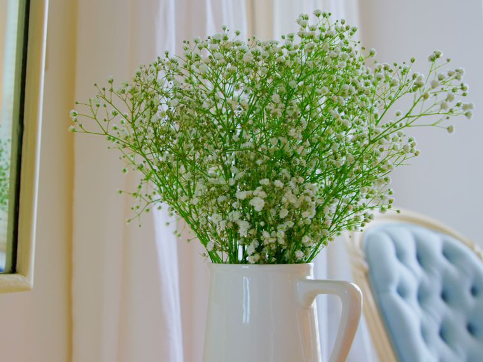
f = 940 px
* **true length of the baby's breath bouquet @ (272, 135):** 450 mm
